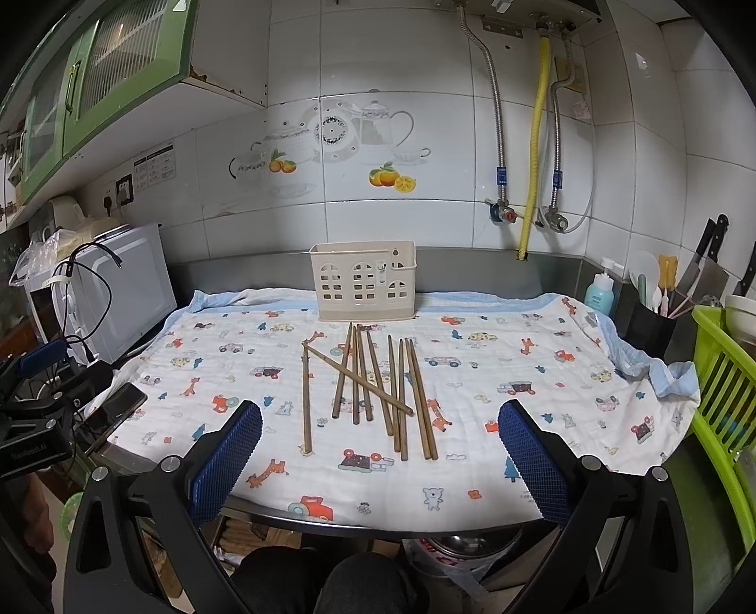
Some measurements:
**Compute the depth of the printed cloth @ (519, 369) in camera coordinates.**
approx. 410mm

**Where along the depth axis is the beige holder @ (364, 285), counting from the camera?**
approx. 530mm

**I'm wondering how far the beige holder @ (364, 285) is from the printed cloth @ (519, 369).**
approx. 307mm

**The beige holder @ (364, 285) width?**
approx. 187mm

